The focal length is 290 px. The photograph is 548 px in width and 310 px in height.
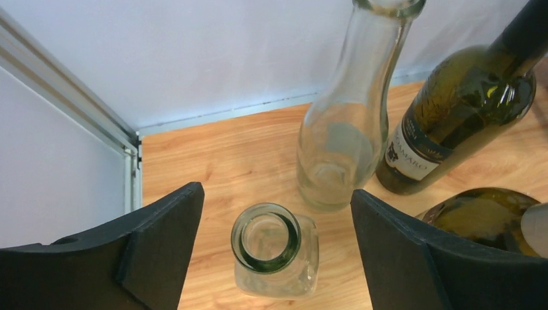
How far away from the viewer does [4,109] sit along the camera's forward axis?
26.8cm

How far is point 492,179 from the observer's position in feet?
1.240

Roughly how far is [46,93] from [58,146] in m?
0.060

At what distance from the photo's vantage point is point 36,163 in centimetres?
29.1

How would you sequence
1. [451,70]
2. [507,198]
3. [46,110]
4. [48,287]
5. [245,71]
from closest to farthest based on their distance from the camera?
[48,287] < [507,198] < [451,70] < [46,110] < [245,71]

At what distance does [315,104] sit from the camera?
0.732ft

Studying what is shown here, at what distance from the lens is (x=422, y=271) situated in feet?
0.249

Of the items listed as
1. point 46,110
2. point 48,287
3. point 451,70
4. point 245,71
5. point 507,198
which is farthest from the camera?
point 245,71

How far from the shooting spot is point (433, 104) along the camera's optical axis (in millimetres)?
230

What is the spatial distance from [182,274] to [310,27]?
31.4 centimetres

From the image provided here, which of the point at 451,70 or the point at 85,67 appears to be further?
the point at 85,67

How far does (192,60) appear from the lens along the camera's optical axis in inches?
14.10

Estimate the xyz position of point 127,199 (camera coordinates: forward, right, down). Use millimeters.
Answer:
(413, -212, 65)

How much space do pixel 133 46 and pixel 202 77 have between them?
0.092 meters

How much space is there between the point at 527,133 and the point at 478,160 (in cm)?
8.9

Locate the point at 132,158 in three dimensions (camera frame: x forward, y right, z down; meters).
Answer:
(0.443, -0.219, 0.006)

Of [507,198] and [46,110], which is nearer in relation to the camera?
[507,198]

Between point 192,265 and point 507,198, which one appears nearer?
point 507,198

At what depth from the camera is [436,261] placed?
70 millimetres

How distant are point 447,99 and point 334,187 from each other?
0.120 m

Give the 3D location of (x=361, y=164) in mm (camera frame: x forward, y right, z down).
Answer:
(237, 72, 8)

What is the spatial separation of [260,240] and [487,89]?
0.193m

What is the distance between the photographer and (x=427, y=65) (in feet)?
1.504
